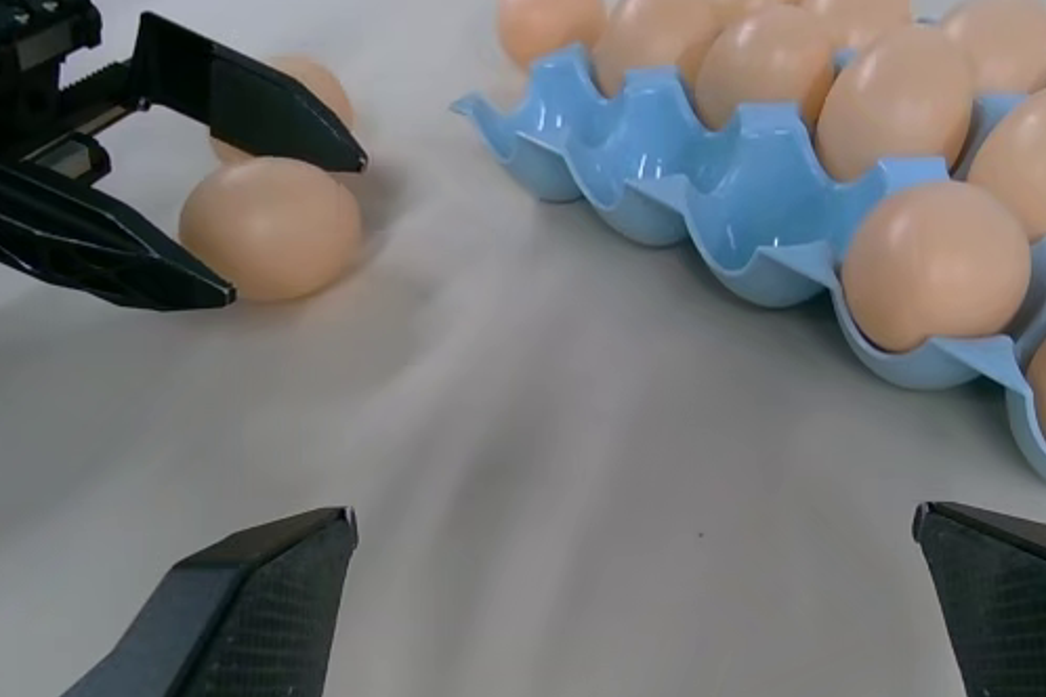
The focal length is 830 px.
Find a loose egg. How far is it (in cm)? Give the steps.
Pixel: (269, 225)
Edge pixels: (179, 230), (362, 230)
Apparent size = 362 - 179 = 183 px
True size ≈ 5.2 cm
Distance = focal length * true size / apparent size = 830 * 5.2 / 183 = 23.6 cm
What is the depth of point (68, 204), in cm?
19.5
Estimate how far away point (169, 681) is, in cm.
6.2
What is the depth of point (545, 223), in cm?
27.9
